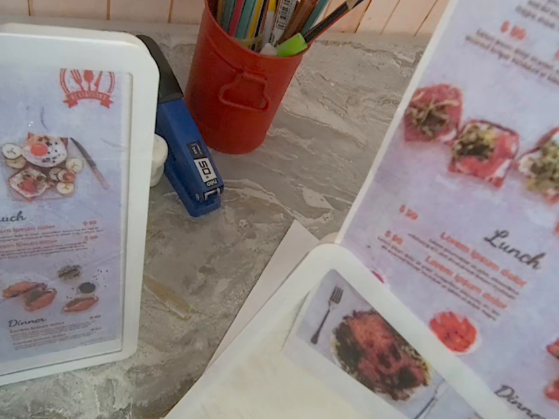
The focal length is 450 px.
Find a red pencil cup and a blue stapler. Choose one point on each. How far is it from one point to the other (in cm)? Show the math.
Red pencil cup: pixel (236, 86), depth ≈ 36.8 cm
Blue stapler: pixel (187, 167), depth ≈ 37.3 cm
Gap across the image ≈ 7.4 cm
Depth gap = 37.3 − 36.8 = 0.5 cm
Distance = √(gap across the image² + depth gap²) = √(7.4² + 0.5²) = 7.4 cm
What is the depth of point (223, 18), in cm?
36.4
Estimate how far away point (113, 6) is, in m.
0.469
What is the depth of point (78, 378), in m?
0.309
